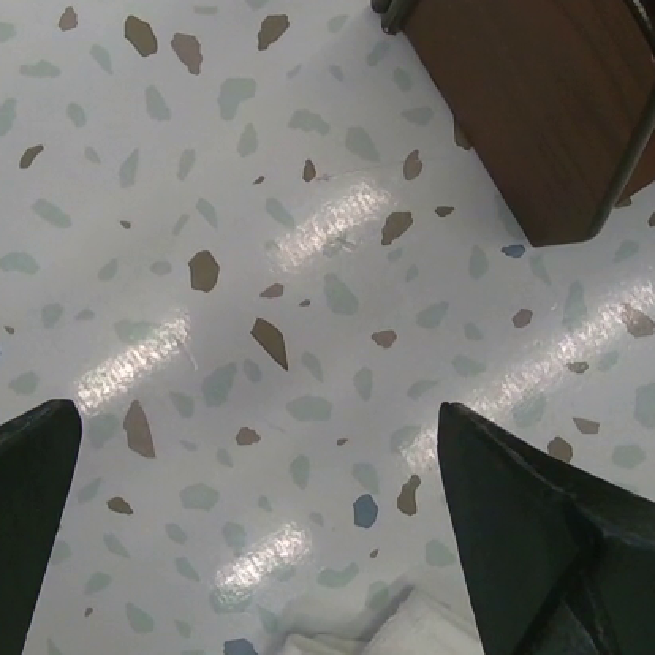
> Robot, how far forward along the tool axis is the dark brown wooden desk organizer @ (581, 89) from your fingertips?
97 millimeters
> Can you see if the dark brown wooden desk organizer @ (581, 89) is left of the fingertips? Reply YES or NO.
NO
